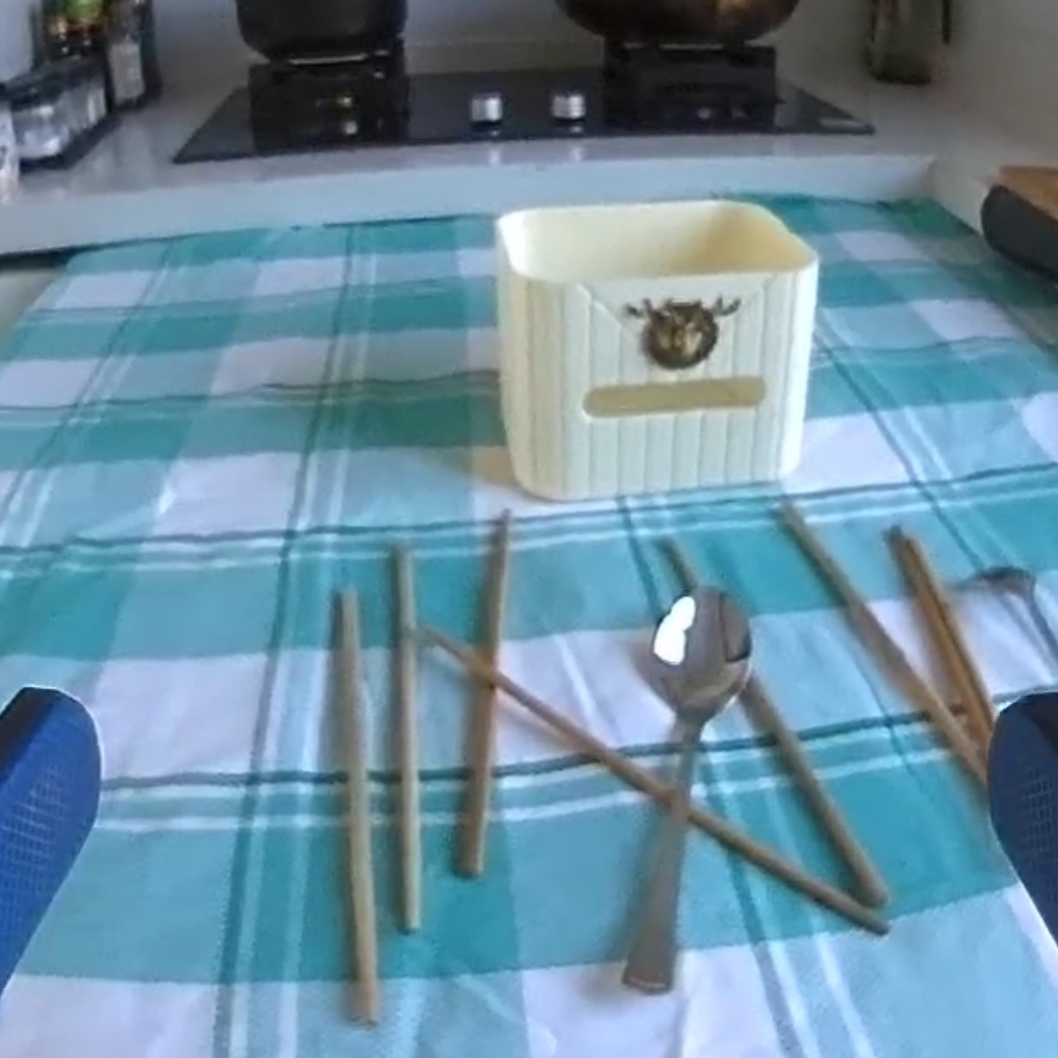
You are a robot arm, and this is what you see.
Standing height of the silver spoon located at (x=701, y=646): 2.0 centimeters.
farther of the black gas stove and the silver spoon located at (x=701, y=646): The black gas stove.
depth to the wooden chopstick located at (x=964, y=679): 41.6 centimeters.
